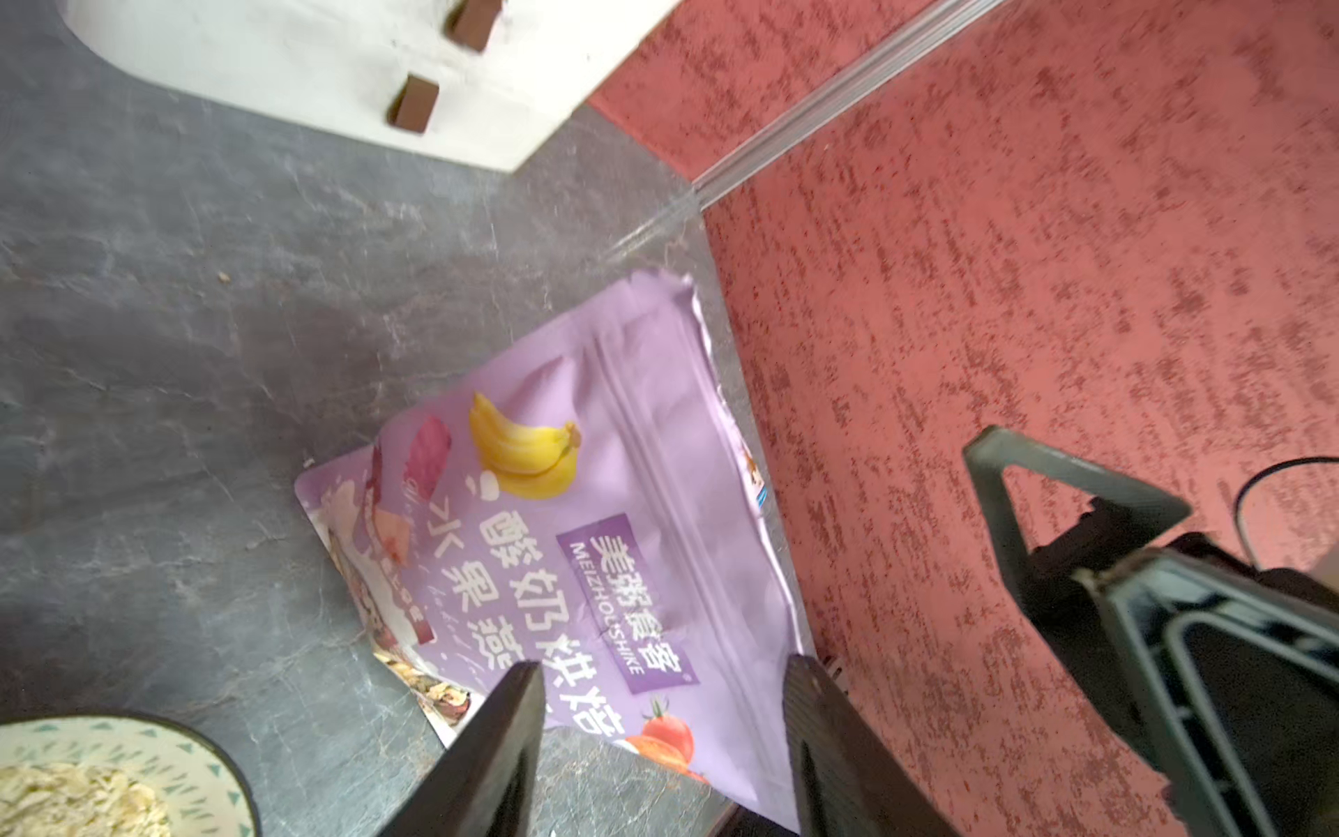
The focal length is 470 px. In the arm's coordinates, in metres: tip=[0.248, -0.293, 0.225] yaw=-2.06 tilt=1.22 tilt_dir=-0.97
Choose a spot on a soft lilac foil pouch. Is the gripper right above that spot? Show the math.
Soft lilac foil pouch: pixel (607, 570)
Going straight down, the gripper lands at: (288, 695)
Offset right in the picture ~ 0.013 m
Offset up in the picture ~ 0.027 m
Picture right, in the arm's axes = (cos(yaw), sin(yaw)) = (cos(-2.06), sin(-2.06)) = (-0.470, -0.883)
Picture up, in the arm's axes = (-sin(yaw), cos(yaw)) = (0.883, -0.470)
Move = offset right * picture right + offset up * picture up = 0.013 * (-0.470, -0.883) + 0.027 * (0.883, -0.470) = (0.018, -0.024) m
Goal = tip + move = (0.248, -0.293) + (0.018, -0.024) = (0.266, -0.317) m
Length of the move = sqrt(0.018**2 + (-0.024)**2) = 0.030 m
Lined up (within 0.02 m)? 0.030 >= 0.02, so no
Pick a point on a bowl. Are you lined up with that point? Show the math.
Bowl: pixel (155, 751)
Going straight down, the gripper lands at: (288, 695)
Offset right in the picture ~ -0.046 m
Offset up in the picture ~ -0.015 m
Picture right, in the arm's axes = (cos(yaw), sin(yaw)) = (cos(-2.06), sin(-2.06)) = (-0.470, -0.883)
Picture up, in the arm's axes = (-sin(yaw), cos(yaw)) = (0.883, -0.470)
Move = offset right * picture right + offset up * picture up = -0.046 * (-0.470, -0.883) + (-0.015) * (0.883, -0.470) = (0.008, 0.048) m
Goal = tip + move = (0.248, -0.293) + (0.008, 0.048) = (0.256, -0.245) m
Length of the move = sqrt(0.008**2 + 0.048**2) = 0.049 m
Lined up (within 0.02 m)? 0.049 >= 0.02, so no
